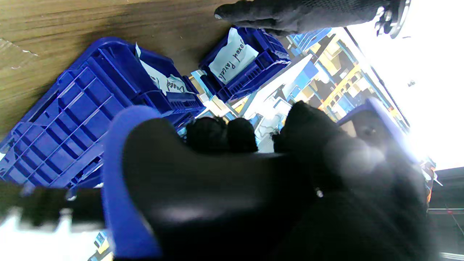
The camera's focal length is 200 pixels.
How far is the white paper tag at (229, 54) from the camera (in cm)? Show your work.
Physical span ≈ 12.3 cm
Endpoints: (212, 72), (243, 42)
Span in the image = √((243 − 212)² + (72 − 42)²) = 43 px
Distance = focal length × physical span / span in the image = 200 × 12.3 / 43 = 57.2 cm
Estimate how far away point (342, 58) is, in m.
1.10
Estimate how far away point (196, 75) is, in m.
0.61
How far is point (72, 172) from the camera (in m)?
0.29
